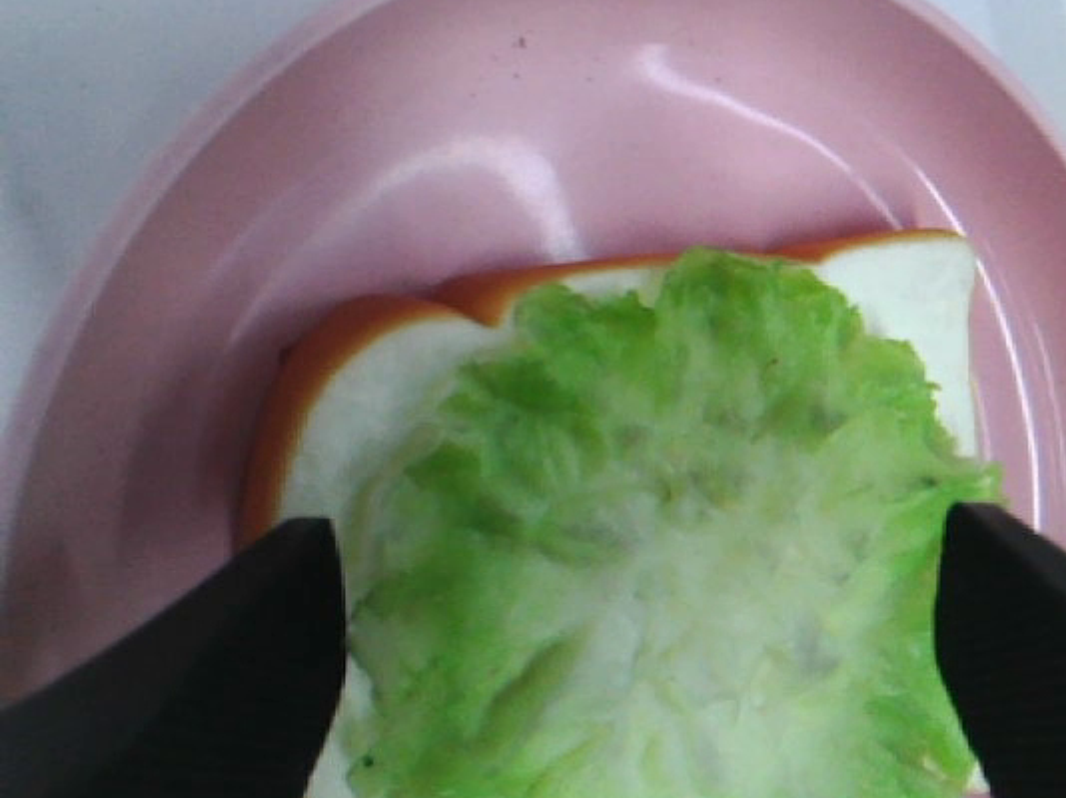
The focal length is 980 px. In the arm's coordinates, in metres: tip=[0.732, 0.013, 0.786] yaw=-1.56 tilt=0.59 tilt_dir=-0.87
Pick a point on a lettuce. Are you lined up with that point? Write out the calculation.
Lettuce: at (659, 585)
Spot straight below the gripper: (544, 534)
Offset right in the picture ≈ 0.020 m
Offset up in the picture ≈ -0.010 m
Picture right, in the arm's axes = (cos(yaw), sin(yaw)) = (cos(-1.56), sin(-1.56)) = (0.011, -1.000)
Picture up, in the arm's axes = (-sin(yaw), cos(yaw)) = (1.000, 0.011)
Move = offset right · picture right + offset up · picture up = 0.020 · (0.011, -1.000) + (-0.010) · (1.000, 0.011) = (-0.010, -0.020) m
New position = tip + move = (0.732, 0.013) + (-0.010, -0.020) = (0.722, -0.007) m
Distance to move = √((-0.010)² + (-0.020)²) = 0.022 m
Lined up (within 0.02 m)? 0.022 ≥ 0.02, so no
